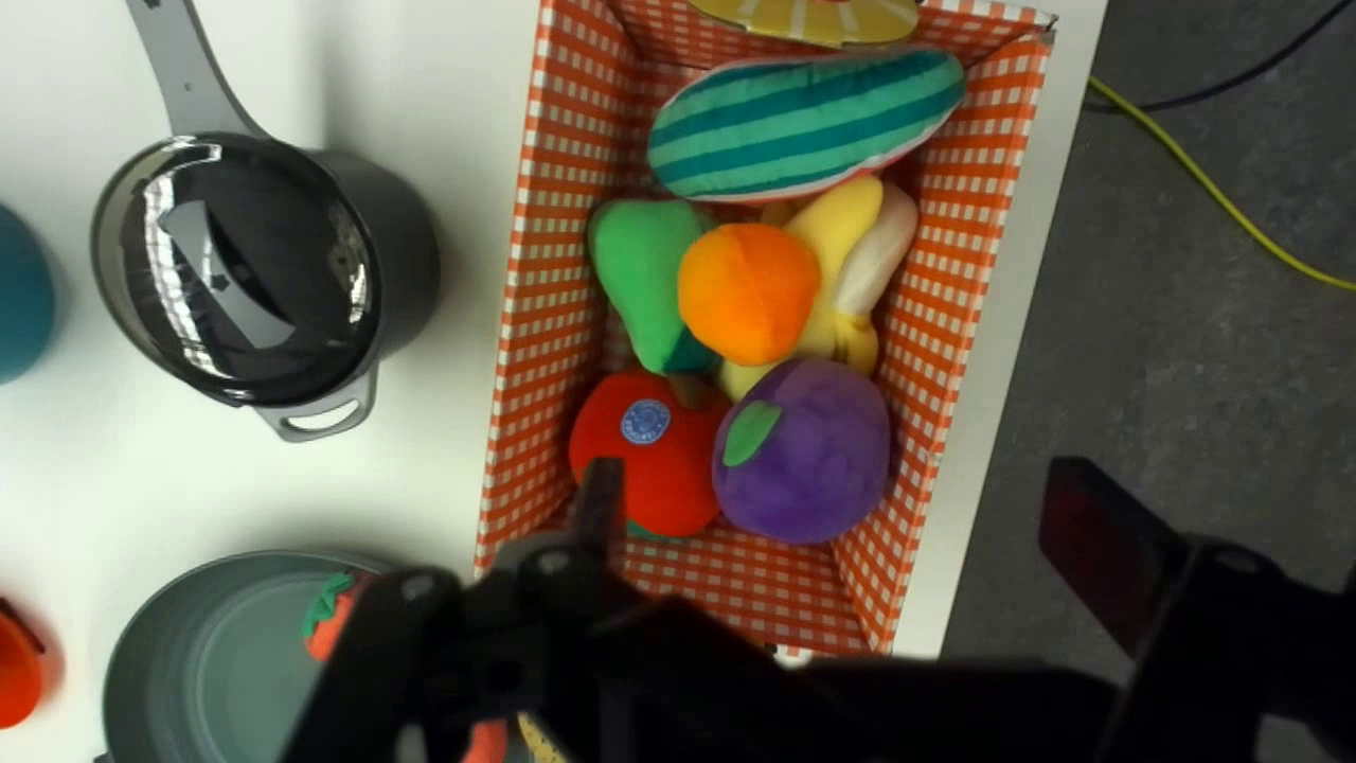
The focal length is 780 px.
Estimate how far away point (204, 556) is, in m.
0.46
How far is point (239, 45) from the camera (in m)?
0.38
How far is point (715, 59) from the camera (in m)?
0.34
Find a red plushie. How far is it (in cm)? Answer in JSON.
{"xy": [657, 467], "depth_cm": 33.6}
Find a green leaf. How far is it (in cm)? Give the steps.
Location: (751, 433)
Edge pixels: (726, 466), (767, 403)
Apparent size = √((767 - 726)² + (466 - 403)²) = 75 px
True size ≈ 2.9 cm
Depth = focal length · true size / apparent size = 780 · 2.9 / 75 = 30.2 cm
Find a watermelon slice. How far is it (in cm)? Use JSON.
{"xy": [805, 122], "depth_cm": 26.2}
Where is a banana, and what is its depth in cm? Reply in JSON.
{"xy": [837, 244], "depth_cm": 31.2}
